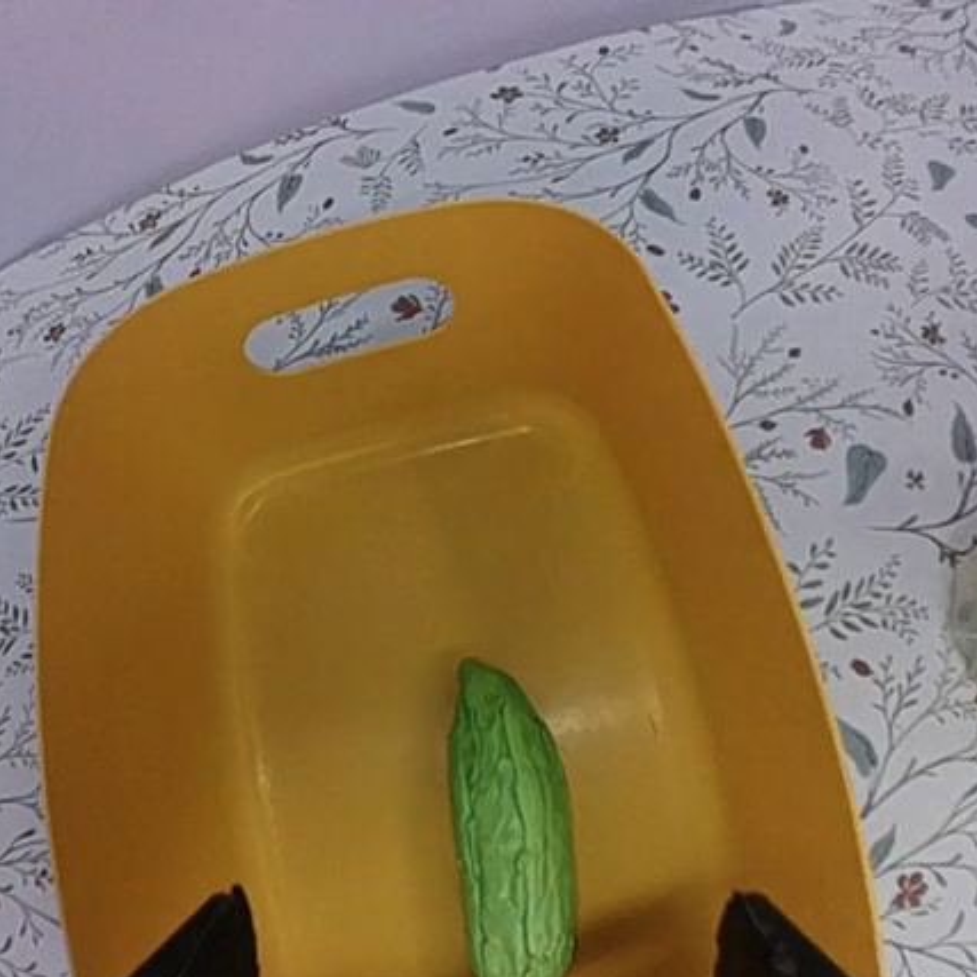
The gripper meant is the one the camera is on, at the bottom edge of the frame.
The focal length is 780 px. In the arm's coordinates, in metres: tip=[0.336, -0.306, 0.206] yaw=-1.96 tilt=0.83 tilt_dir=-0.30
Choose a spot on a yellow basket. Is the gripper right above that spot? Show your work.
Yellow basket: pixel (277, 554)
Going straight down, the gripper lands at: (535, 877)
Error right in the image ≈ -0.111 m
Error up in the image ≈ 0.132 m
Image right, in the arm's axes = (cos(yaw), sin(yaw)) = (cos(-1.96), sin(-1.96)) = (-0.379, -0.925)
Image up, in the arm's axes = (-sin(yaw), cos(yaw)) = (0.925, -0.379)
Move = error right * image right + error up * image up = -0.111 * (-0.379, -0.925) + 0.132 * (0.925, -0.379) = (0.164, 0.053) m
Goal = tip + move = (0.336, -0.306) + (0.164, 0.053) = (0.500, -0.253) m
Length of the move = sqrt(0.164^2 + 0.053^2) = 0.172 m
Lined up (within 0.02 m)? 0.172 >= 0.02, so no
